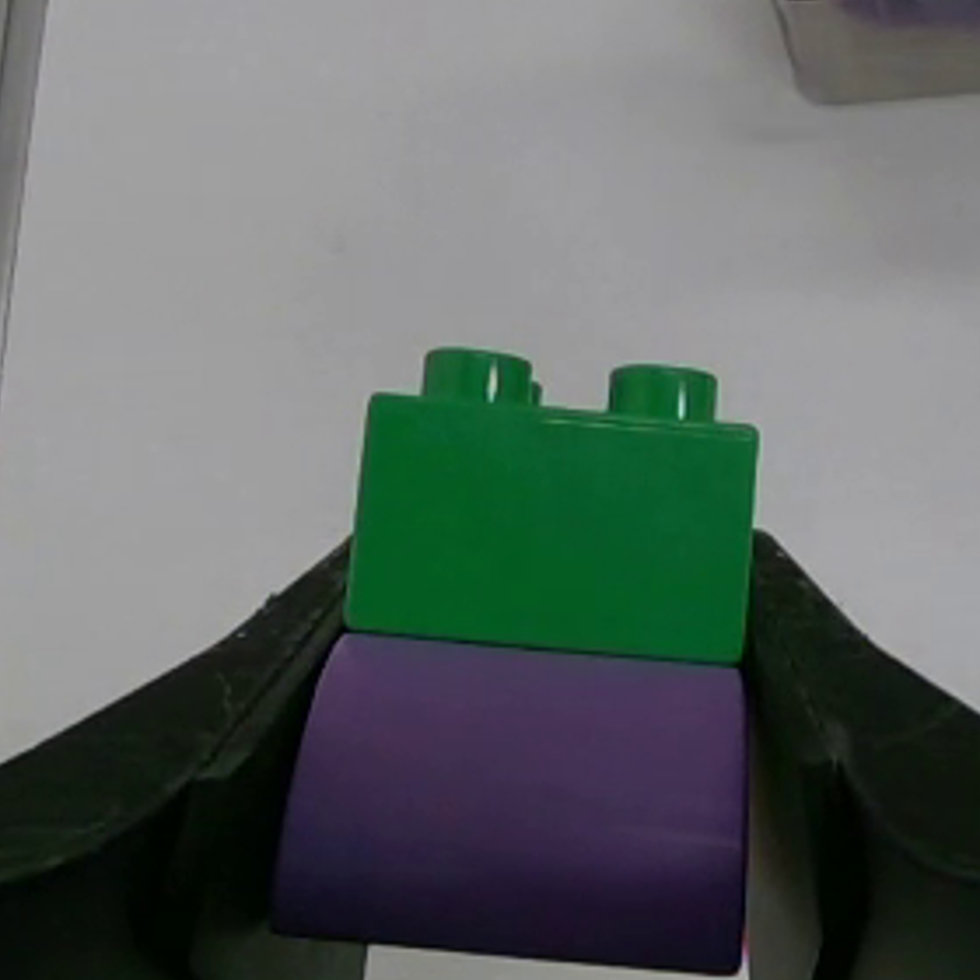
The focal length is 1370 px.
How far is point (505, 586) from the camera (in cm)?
10.9
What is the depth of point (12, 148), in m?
0.410
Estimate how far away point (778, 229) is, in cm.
33.6
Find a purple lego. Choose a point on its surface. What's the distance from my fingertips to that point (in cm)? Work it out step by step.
Where the fingertips would meet: pixel (551, 557), depth ≈ 14.9 cm
Purple lego: pixel (537, 806), depth ≈ 9.3 cm
Ahead = object depth − fingertip depth = 9.3 − 14.9 = -5.6 cm
Right of the fingertips ≈ 0.1 cm
Down from the fingertips ≈ 1.1 cm
Distance = √(ahead² + right² + down²) = √((-5.6)² + 0.1² + 1.1²) = 5.7 cm
